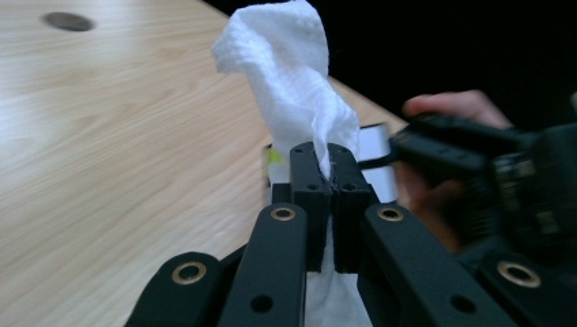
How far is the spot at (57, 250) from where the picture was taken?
approx. 17.0 cm

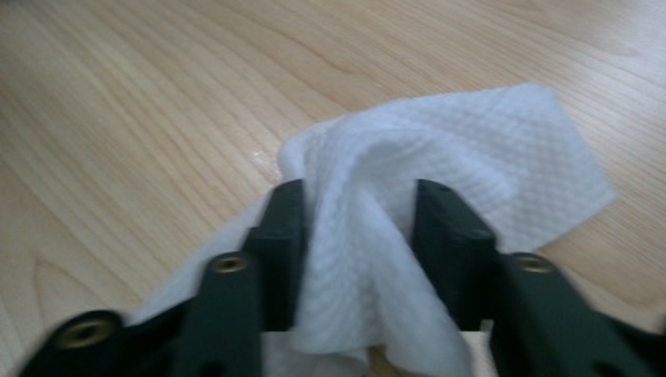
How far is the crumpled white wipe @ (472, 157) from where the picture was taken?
approx. 10.2 cm

